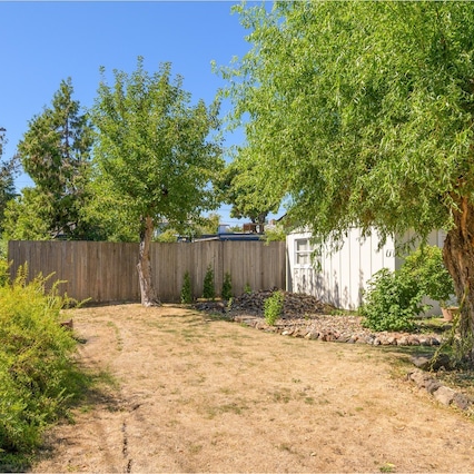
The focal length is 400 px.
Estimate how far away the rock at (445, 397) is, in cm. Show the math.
Endpoints: (433, 392), (452, 402)
Real size ≈ 19.8 cm
Apparent size = √((452 − 433)² + (402 − 392)²) = 21 px
Distance = focal length × real size / apparent size = 400 × 19.8 / 21 = 377.1 cm
